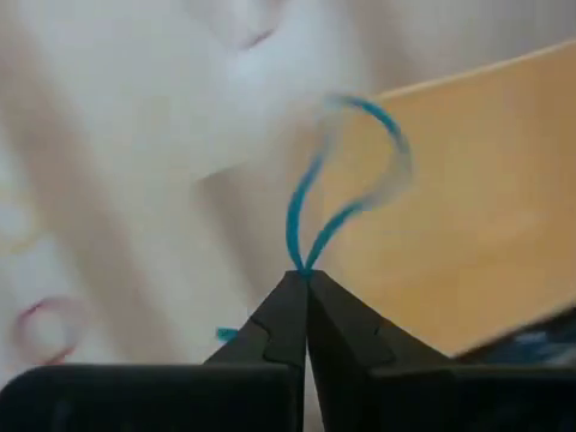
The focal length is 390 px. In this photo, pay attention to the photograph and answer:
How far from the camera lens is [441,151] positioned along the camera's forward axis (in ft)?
0.961

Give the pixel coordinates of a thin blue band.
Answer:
(345, 180)

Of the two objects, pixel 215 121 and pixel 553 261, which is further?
pixel 553 261

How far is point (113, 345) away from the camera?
241 millimetres

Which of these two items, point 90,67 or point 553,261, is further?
point 553,261

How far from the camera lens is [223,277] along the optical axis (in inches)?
10.16

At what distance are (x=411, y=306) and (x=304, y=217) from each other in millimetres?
100

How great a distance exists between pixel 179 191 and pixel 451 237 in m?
0.204

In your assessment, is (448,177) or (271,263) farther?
(448,177)

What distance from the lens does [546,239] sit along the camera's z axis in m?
0.287

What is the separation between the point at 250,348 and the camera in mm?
62

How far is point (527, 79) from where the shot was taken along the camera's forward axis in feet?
1.009

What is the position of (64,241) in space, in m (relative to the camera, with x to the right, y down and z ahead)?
(-0.135, 0.016, 0.226)

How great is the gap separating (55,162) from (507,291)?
11.90 inches

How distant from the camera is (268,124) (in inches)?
10.04

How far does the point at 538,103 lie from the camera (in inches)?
12.23

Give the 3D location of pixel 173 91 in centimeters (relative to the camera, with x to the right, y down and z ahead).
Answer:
(-7.1, -7.6, 23.5)

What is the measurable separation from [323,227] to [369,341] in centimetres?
20.9
